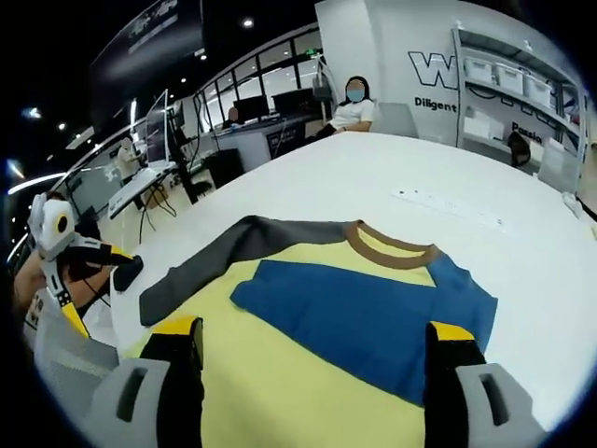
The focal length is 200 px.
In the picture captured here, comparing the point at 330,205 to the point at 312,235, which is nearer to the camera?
the point at 312,235

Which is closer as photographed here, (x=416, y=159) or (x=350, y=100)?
(x=416, y=159)

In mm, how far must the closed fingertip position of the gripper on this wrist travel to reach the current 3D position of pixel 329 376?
76

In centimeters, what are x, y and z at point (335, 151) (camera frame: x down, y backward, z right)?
(-29.0, -65.2, 9.1)

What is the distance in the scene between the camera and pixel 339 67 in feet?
5.577

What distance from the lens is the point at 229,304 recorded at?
21.8 cm

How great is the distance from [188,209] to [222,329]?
41.4 centimetres

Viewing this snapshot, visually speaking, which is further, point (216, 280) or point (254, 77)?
point (254, 77)

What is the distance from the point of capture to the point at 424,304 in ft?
0.584

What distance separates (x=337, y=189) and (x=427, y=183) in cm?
22.1

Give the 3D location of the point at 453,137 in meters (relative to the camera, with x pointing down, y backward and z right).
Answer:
(-1.126, -1.645, 1.690)

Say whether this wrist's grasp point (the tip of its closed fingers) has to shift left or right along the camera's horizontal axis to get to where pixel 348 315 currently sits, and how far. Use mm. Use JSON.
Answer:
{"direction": "right", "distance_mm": 29}

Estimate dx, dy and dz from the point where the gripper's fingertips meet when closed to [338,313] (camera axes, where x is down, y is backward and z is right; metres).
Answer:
(0.028, -0.065, 0.018)

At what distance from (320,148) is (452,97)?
83.25 inches

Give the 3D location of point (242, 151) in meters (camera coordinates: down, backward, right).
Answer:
(-0.987, -2.132, -0.804)

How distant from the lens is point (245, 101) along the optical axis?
2.179 m

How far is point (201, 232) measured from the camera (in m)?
0.367

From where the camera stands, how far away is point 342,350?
161 millimetres

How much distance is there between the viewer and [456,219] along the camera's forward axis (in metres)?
0.281

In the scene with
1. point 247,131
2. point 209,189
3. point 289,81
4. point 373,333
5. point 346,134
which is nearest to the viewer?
point 373,333

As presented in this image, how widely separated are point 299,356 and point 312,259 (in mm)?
128

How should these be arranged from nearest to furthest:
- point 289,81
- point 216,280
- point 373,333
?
point 373,333, point 216,280, point 289,81

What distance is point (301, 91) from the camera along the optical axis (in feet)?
8.373

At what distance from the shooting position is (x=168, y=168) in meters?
0.439

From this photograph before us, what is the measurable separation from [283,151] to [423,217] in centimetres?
201.3

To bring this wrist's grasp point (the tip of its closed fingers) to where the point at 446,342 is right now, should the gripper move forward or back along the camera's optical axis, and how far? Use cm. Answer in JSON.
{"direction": "back", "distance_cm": 6.0}

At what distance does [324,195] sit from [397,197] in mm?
151
